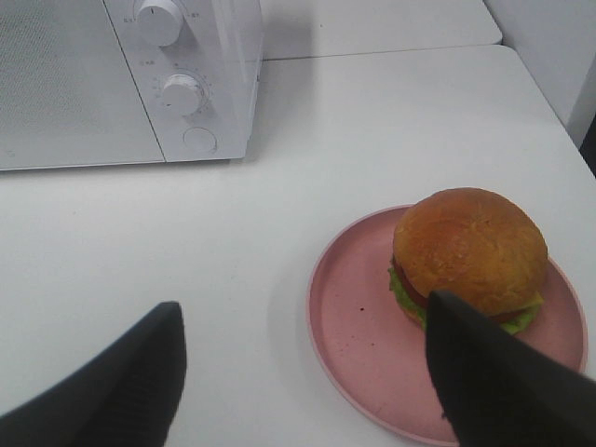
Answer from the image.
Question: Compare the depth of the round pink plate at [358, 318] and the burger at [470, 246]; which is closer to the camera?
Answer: the burger

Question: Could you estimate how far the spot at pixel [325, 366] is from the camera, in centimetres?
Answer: 34.9 cm

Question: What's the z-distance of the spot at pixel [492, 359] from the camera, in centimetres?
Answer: 8.6 cm

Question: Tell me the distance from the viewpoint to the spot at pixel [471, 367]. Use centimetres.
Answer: 9.5 cm

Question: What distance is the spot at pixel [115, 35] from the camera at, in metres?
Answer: 0.417 m

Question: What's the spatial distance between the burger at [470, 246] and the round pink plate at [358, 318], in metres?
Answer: 0.120 m

